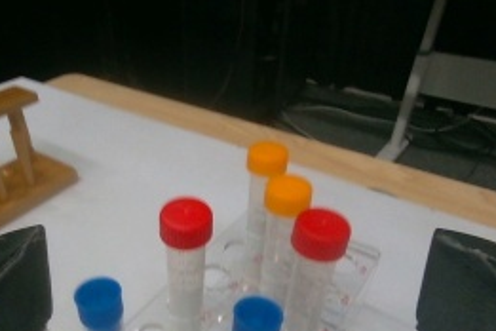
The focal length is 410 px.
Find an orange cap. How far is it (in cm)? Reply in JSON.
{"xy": [267, 151], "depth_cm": 20.8}
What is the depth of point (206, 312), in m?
0.195
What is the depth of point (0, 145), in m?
0.476
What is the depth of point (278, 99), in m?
1.702
